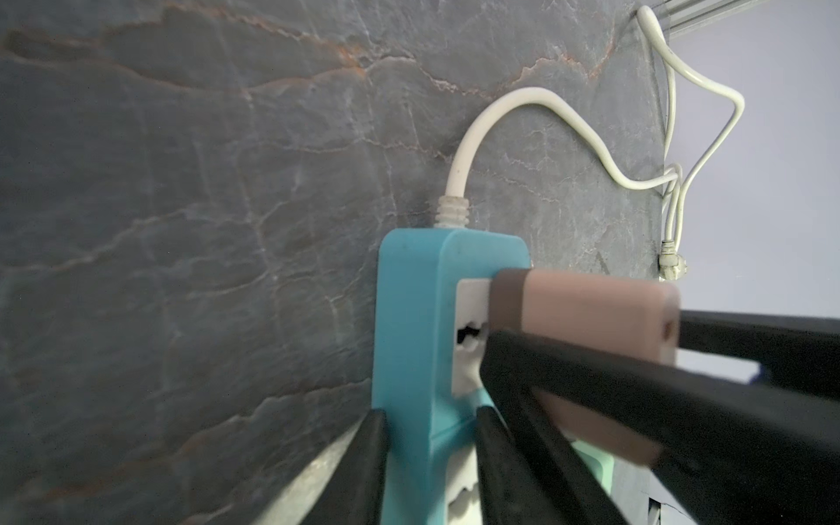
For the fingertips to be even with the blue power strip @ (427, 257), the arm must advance 1.6 centimetres.
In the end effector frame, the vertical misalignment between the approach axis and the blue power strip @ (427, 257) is 4.9 centimetres up.
